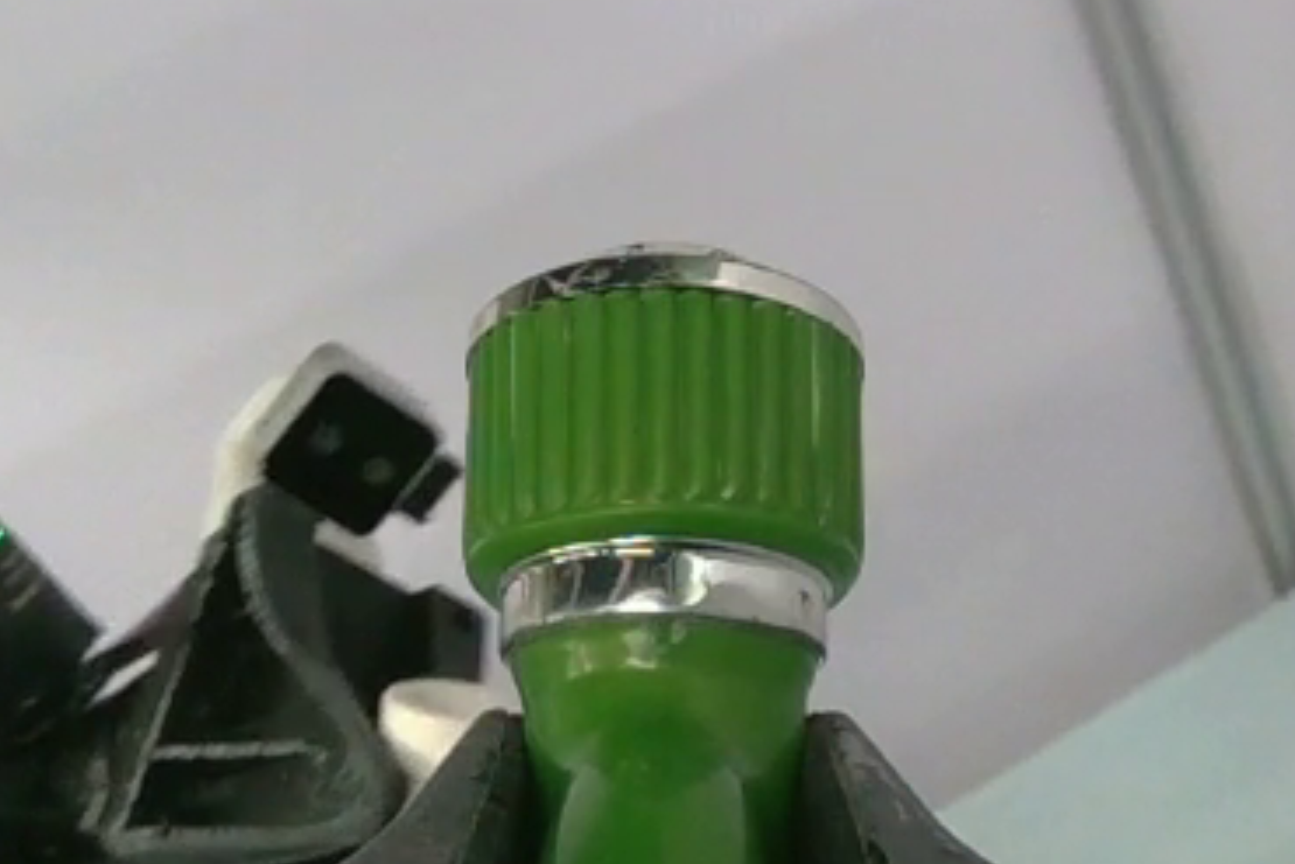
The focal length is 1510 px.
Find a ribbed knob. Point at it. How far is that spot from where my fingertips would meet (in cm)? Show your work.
Where the fingertips would meet: at (666, 743), depth ≈ 14.9 cm
Ribbed knob: at (666, 369), depth ≈ 12.7 cm
Forward = object depth − fingertip depth = 12.7 − 14.9 = -2.2 cm
Right of the fingertips ≈ 0.0 cm
Down from the fingertips ≈ -3.4 cm
Total distance = √(forward² + right² + down²) = √((-2.2)² + 0.0² + (-3.4)²) = 4.0 cm
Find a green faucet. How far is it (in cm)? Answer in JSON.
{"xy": [666, 498], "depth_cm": 12.4}
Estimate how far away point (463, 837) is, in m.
0.11
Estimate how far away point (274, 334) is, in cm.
77.8
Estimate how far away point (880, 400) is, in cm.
89.1
